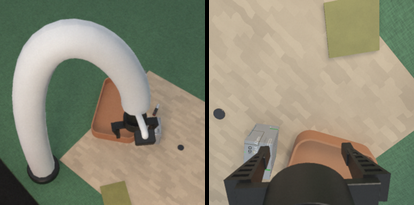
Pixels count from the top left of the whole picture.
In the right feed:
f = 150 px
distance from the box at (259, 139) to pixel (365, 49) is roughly 19cm
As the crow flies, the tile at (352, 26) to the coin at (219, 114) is 24cm.
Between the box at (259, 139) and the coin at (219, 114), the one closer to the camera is the box.
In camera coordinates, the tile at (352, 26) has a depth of 21cm.
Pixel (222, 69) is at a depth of 22cm.
